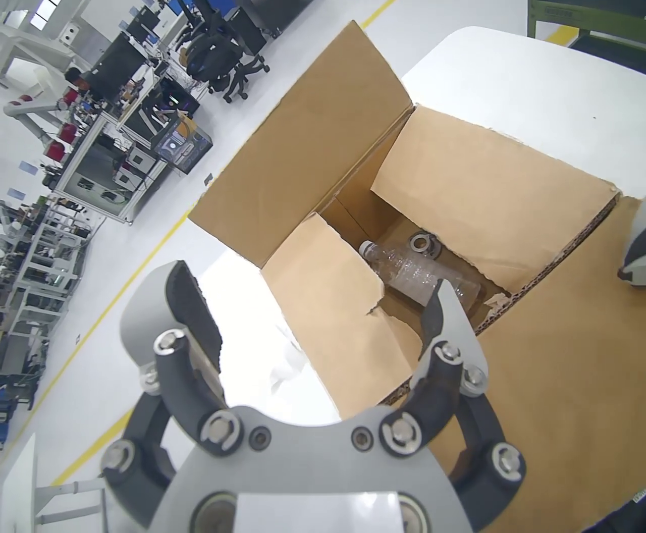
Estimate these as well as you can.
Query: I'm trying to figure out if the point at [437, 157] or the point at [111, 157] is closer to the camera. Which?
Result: point at [437, 157]
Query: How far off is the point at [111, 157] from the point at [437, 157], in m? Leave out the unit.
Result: 4.0
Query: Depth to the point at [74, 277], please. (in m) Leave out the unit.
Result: 3.5
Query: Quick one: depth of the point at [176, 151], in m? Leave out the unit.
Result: 2.5
